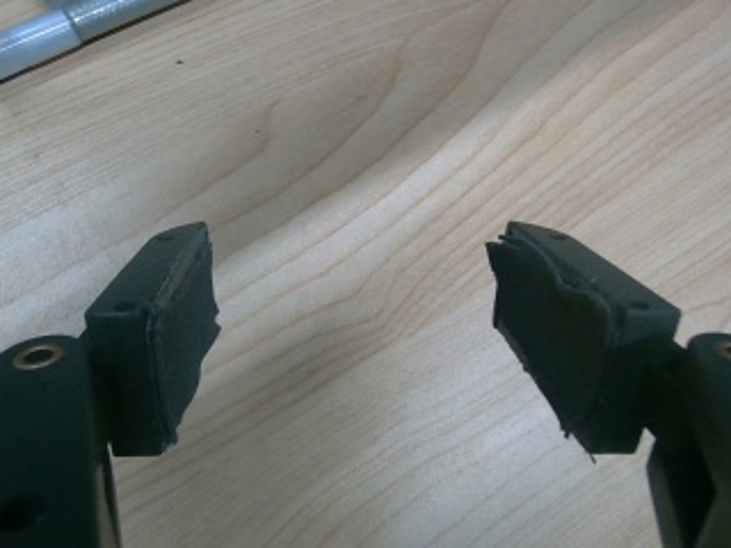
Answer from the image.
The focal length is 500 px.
How far away does the spot at pixel (215, 485) sit from the point where this was shot in centimetres? Tell me briefly. Close to 12.8 cm.
the depth at the spot at pixel (188, 313) in centimetres? Tell me briefly. 8.7 cm, roughly.
Range to the spot at pixel (526, 103) in centimetres? Tell me briefly. Around 17.8 cm.
Which one is closer up, the spot at pixel (190, 309) or the wooden table @ (352, 149)? Answer in a sentence. It looks like the spot at pixel (190, 309) is nearer.
